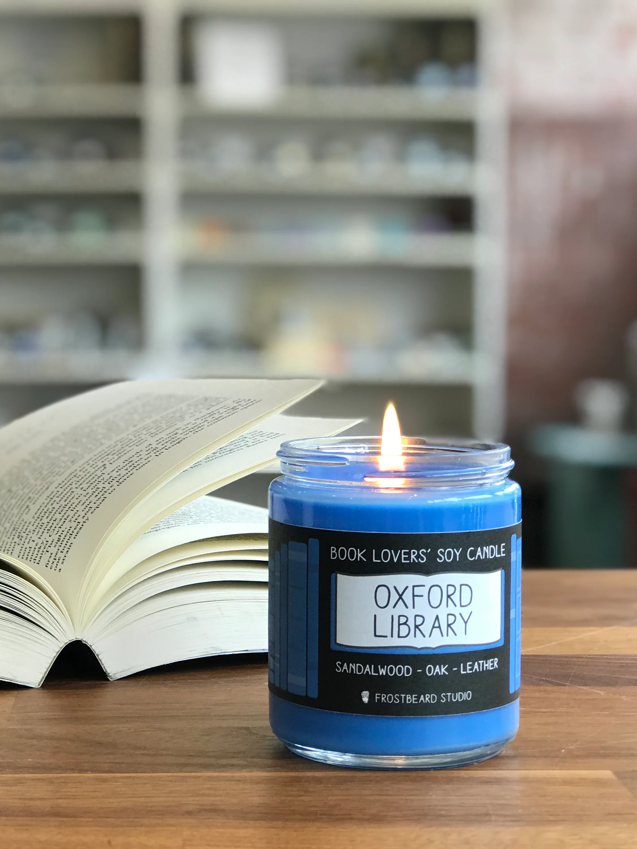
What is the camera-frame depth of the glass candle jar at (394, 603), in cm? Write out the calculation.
Edge pixels: (406, 439), (406, 769)
Real size across the view: about 11.7 cm
Size in pixels = 769 - 439 = 330 px
Focal length: about 1220 px
Depth = focal length * real size / size in pixels = 1220 * 11.7 / 330 = 43.3 cm
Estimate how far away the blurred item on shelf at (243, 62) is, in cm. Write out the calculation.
Edge pixels: (193, 61), (284, 61)
Real size across the view: about 29.4 cm
Size in pixels = 284 - 193 = 91 px
Depth = focal length * real size / size in pixels = 1220 * 29.4 / 91 = 394.2 cm
